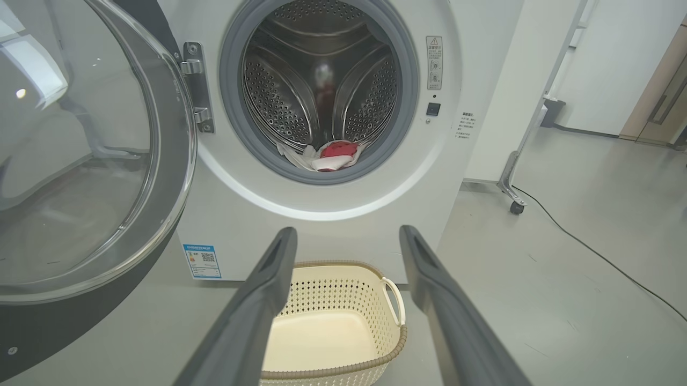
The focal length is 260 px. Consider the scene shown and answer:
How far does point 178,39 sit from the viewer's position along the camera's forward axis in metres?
0.38

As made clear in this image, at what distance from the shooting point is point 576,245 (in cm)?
101.1

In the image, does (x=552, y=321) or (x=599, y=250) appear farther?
(x=599, y=250)

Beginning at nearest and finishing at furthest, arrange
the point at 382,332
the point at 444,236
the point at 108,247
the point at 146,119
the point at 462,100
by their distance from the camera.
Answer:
the point at 108,247
the point at 146,119
the point at 462,100
the point at 382,332
the point at 444,236

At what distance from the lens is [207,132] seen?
0.45 metres

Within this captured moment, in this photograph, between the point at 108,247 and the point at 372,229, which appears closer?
the point at 108,247

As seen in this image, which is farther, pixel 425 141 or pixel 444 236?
pixel 444 236

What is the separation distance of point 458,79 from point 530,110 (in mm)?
894

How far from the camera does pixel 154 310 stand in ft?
1.90

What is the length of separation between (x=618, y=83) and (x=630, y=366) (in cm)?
358.0

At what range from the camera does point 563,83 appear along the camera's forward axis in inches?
115.59

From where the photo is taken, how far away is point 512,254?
91.1cm

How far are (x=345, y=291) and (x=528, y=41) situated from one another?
3.550 feet

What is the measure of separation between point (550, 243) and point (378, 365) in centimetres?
96.8

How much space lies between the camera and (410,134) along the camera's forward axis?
1.557 feet

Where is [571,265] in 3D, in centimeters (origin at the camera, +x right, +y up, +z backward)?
(79.1, -19.5, -89.9)

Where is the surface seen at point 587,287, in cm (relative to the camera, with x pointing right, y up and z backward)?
(77.0, -24.5, -81.1)

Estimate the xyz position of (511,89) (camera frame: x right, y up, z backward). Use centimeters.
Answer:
(65.6, 47.3, -101.5)

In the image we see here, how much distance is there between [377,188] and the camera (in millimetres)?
525

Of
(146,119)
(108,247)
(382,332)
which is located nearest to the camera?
(108,247)

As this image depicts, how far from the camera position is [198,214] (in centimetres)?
51.7

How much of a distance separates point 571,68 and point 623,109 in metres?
0.78

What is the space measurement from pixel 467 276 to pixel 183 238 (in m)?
0.76
